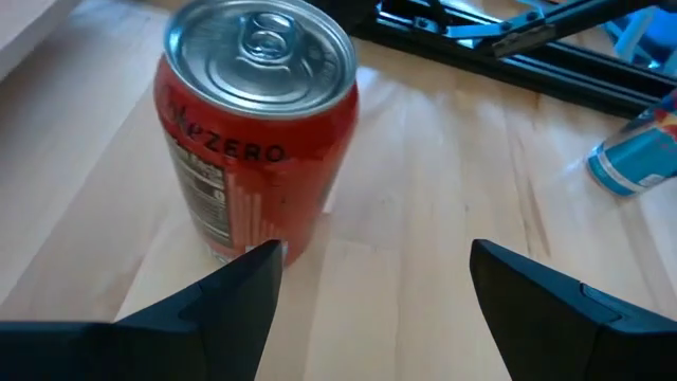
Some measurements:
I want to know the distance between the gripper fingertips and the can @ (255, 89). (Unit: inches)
2.4 inches.

